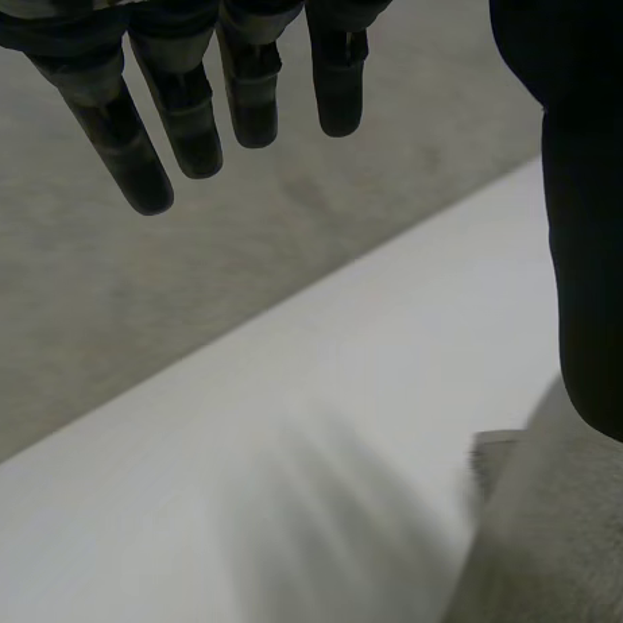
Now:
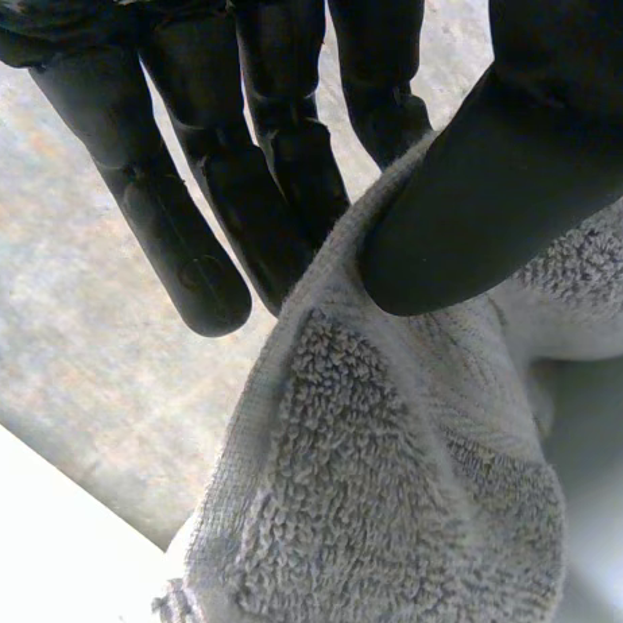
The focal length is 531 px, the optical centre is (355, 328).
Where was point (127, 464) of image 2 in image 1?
out of view
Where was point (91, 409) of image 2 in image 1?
out of view
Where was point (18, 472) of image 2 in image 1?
out of view
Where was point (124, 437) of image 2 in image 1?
out of view
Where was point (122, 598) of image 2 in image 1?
out of view
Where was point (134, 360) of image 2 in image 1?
out of view
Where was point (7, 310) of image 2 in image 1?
out of view
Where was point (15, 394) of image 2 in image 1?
out of view
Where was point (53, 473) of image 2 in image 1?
out of view
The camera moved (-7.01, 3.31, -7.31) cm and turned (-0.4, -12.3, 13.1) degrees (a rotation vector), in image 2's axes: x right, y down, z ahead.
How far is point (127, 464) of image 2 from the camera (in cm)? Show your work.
In image 1: out of view, so can't triangulate
Depth ≈ 66.7 cm
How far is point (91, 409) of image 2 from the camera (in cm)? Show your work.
In image 1: out of view, so can't triangulate
Depth ≈ 64.4 cm
